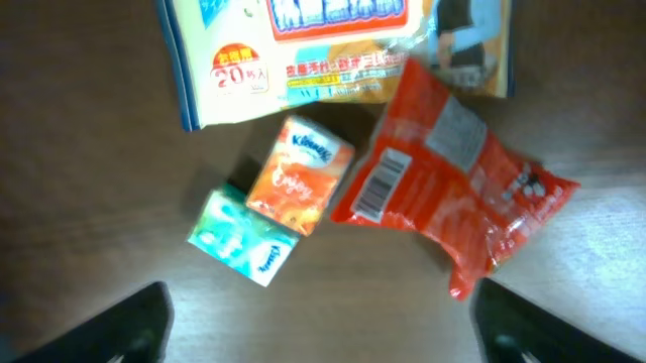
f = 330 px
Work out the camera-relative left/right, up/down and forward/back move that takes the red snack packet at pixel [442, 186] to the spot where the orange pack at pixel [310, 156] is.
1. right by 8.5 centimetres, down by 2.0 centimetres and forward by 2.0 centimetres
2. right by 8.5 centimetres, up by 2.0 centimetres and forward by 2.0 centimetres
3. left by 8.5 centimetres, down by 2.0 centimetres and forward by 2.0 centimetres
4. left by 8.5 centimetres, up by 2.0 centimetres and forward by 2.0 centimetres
4. left by 8.5 centimetres, up by 2.0 centimetres and forward by 2.0 centimetres
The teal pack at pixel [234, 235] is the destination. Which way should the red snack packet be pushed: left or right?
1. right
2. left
2. left
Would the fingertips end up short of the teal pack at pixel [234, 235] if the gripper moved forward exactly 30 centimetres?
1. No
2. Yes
1. No
